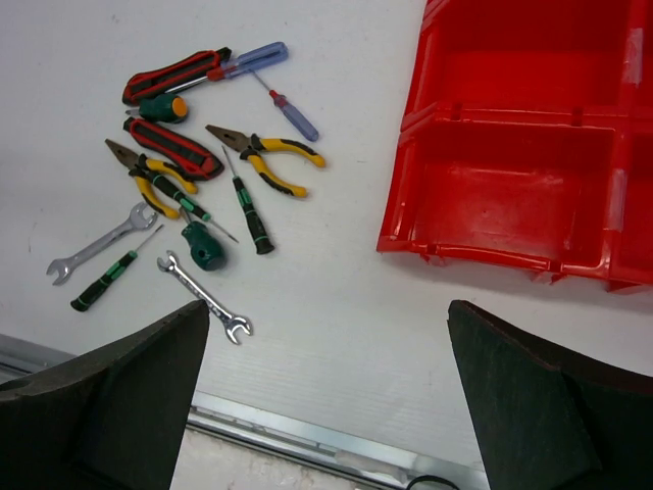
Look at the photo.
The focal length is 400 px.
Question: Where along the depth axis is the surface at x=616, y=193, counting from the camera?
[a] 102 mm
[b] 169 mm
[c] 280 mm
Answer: [c] 280 mm

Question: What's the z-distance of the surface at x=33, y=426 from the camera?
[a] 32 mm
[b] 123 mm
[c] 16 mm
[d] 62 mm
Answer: [d] 62 mm

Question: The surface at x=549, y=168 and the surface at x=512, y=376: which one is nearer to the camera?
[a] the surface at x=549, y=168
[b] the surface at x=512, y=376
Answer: [b] the surface at x=512, y=376

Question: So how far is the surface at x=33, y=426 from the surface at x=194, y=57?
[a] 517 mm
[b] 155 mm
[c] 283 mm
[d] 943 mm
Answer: [a] 517 mm

